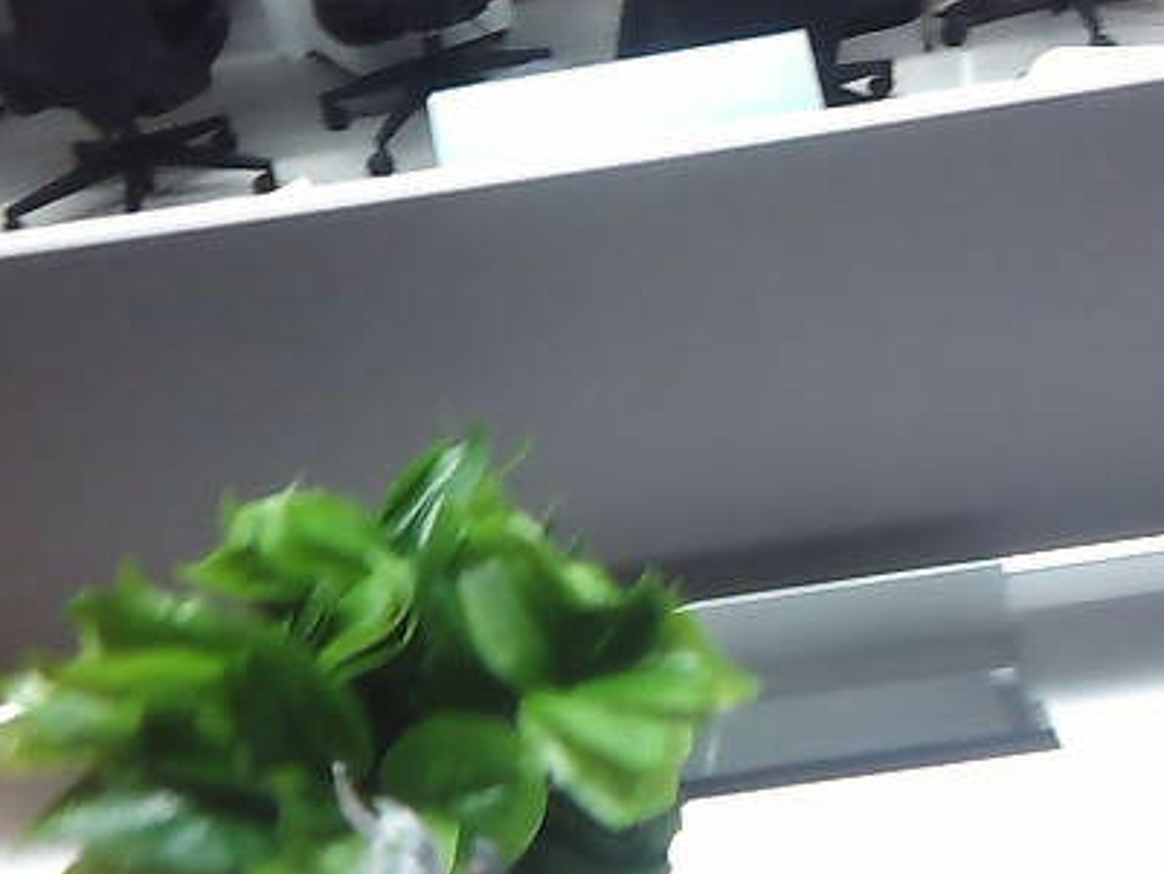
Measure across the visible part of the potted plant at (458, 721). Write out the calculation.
Real size ≈ 21.5 cm
Opposite edges: (57, 838), (715, 647)
Apparent size = √((715 - 57)² + (838 - 647)²) = 685 px
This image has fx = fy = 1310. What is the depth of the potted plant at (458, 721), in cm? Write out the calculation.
Depth = focal length × real size / apparent size = 1310 × 21.5 / 685 = 41.1 cm
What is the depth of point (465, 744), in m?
0.419
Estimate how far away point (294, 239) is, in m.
0.674
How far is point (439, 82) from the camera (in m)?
3.520
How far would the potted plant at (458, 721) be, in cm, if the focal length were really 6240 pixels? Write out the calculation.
Depth = focal length × real size / apparent size = 6240 × 21.5 / 685 = 195.9 cm
